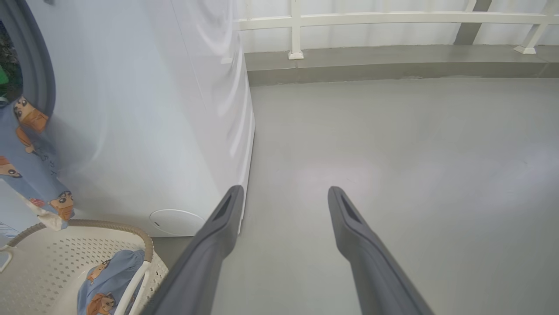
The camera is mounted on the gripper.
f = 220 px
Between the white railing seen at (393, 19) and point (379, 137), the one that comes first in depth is point (379, 137).
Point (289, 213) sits 20.7 inches from the camera.
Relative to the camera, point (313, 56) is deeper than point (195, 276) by 39.1 inches.
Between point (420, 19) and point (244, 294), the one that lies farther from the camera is point (420, 19).
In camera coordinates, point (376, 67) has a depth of 37.4 inches.
